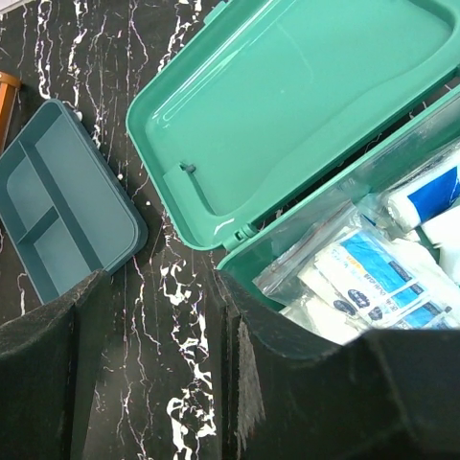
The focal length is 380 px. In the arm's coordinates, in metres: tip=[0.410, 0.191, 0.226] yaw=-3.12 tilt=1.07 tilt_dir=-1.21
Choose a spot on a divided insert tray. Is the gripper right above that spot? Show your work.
Divided insert tray: at (71, 219)
Where the gripper would land: (250, 272)
Offset right in the picture ≈ -0.239 m
Offset up in the picture ≈ 0.058 m
Picture right, in the arm's axes = (cos(yaw), sin(yaw)) = (cos(-3.12), sin(-3.12)) = (-1.000, -0.022)
Picture up, in the arm's axes = (-sin(yaw), cos(yaw)) = (0.022, -1.000)
Move = offset right × picture right + offset up × picture up = -0.239 × (-1.000, -0.022) + 0.058 × (0.022, -1.000) = (0.240, -0.053) m
New position = tip + move = (0.410, 0.191) + (0.240, -0.053) = (0.650, 0.138) m
Length of the move = √(0.240² + (-0.053)²) = 0.246 m
Lined up (within 0.02 m)? 0.246 ≥ 0.02, so no
